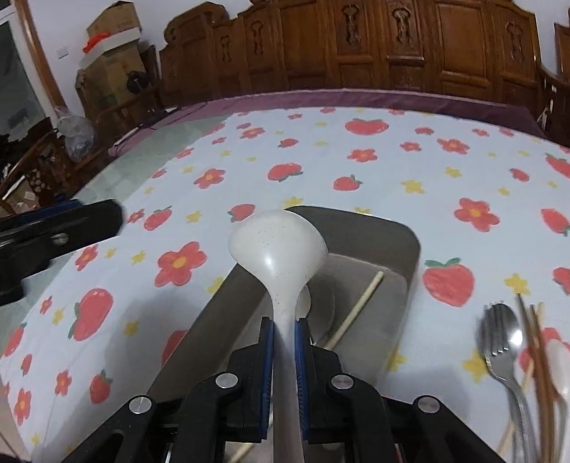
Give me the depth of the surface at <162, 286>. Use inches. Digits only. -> 11.1
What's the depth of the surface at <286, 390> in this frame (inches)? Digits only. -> 3.8
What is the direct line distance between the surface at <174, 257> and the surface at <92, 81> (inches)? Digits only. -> 75.8
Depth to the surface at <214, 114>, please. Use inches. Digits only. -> 46.8
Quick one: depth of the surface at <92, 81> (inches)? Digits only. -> 54.0
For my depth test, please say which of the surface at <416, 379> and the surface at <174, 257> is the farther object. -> surface at <174, 257>
